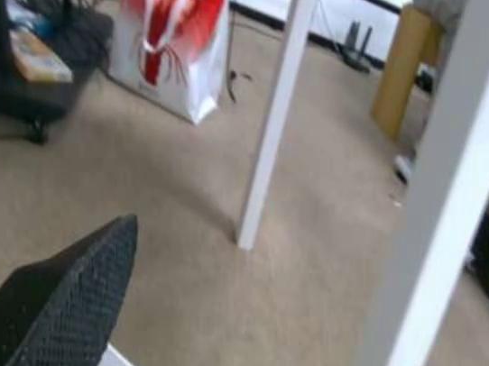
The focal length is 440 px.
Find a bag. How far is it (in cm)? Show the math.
Pixel: (170, 42)
Opposite edges: (118, 16), (227, 38)
Size in the image = sqrt((227 - 118)^2 + (38 - 16)^2) = 111 px
Real size ≈ 30.4 cm
Depth = focal length * real size / size in the image = 440 * 30.4 / 111 = 120.5 cm
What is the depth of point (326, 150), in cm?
149.1
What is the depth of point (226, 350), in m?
0.657
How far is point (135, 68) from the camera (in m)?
1.238
